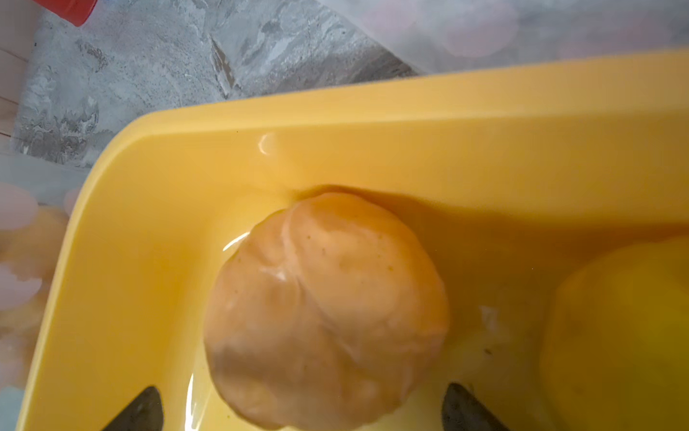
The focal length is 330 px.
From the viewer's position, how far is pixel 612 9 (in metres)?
0.110

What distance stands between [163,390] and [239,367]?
100mm

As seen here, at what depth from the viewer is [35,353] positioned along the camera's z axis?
113mm

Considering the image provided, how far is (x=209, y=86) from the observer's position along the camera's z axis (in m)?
0.209

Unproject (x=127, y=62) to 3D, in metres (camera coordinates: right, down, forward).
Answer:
(-0.203, -0.134, 0.282)

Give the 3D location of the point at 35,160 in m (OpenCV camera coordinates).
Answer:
(-0.399, -0.066, 0.373)

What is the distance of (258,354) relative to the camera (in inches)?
3.33

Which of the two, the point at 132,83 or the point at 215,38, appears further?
the point at 132,83

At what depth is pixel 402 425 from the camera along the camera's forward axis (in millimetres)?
112

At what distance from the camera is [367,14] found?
6.13 inches

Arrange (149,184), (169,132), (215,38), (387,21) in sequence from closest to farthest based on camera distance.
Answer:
(169,132) < (149,184) < (387,21) < (215,38)

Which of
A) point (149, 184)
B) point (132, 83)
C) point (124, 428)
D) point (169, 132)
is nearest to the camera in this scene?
point (124, 428)

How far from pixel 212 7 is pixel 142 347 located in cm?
21.3

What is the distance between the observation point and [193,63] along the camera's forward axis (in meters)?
0.224

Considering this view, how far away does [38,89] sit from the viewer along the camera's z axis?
42.3cm

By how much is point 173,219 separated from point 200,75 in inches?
4.88

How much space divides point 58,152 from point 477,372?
45.1 centimetres

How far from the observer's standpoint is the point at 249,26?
199 mm

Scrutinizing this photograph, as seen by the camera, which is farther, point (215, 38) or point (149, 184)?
point (215, 38)

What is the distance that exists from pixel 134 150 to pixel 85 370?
91 mm

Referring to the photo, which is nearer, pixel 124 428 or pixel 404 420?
pixel 124 428

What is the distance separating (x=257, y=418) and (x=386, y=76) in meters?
0.130

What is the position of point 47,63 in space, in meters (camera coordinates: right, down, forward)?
(-0.427, -0.204, 0.418)
